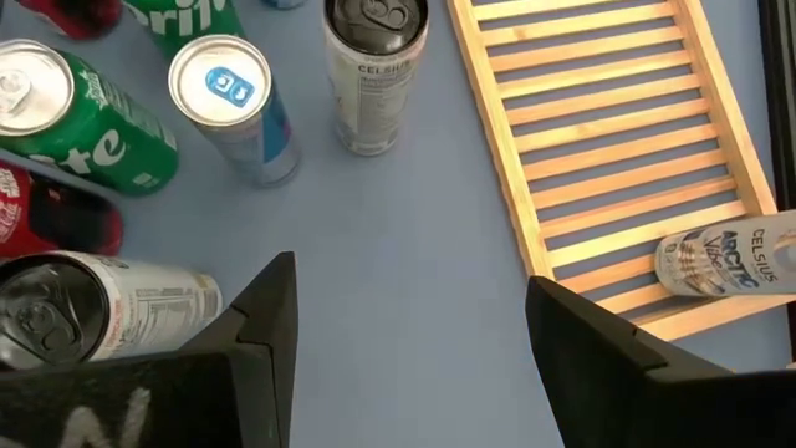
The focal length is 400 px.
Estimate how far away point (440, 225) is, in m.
0.35
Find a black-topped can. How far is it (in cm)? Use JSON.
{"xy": [377, 29], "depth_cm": 20.6}
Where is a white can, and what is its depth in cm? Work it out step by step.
Pixel: (730, 259)
Endpoints: (725, 223), (727, 295)
Apparent size = √((727 - 725)² + (295 - 223)²) = 72 px
Actual size ≈ 5.6 cm
Distance = focal length · actual size / apparent size = 400 · 5.6 / 72 = 31.1 cm
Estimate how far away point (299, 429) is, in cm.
30.8
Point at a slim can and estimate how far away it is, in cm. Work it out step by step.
Pixel: (222, 87)
Endpoints: (207, 138), (273, 78)
Apparent size = √((273 - 207)² + (138 - 78)²) = 89 px
Actual size ≈ 4.8 cm
Distance = focal length · actual size / apparent size = 400 · 4.8 / 89 = 21.6 cm
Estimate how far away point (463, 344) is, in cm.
33.7
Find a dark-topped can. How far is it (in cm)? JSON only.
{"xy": [92, 309], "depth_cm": 16.8}
